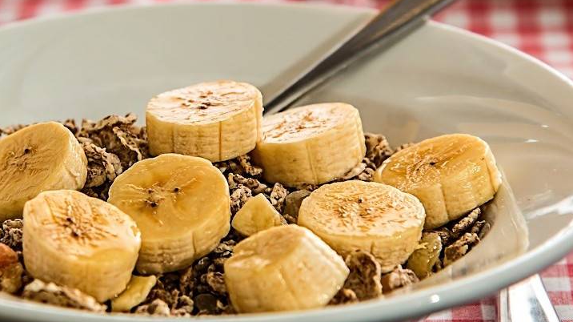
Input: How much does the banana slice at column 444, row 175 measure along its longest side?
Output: Roughly 3.2 cm
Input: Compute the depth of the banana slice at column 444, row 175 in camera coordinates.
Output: Roughly 44.3 cm
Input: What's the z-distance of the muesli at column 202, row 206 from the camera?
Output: Roughly 42.9 cm
